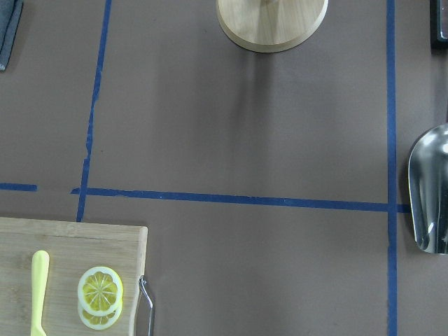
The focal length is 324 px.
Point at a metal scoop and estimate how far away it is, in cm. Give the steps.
Location: (427, 190)
Edge pixels: (427, 130), (427, 252)
Size in pixels = 252 - 130 = 122 px
Physical size ~ 13.7 cm
Depth = focal length * physical size / size in pixels = 324 * 13.7 / 122 = 36.4 cm
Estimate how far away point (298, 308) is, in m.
0.386
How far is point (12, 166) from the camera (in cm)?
47.3
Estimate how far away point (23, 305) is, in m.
0.421
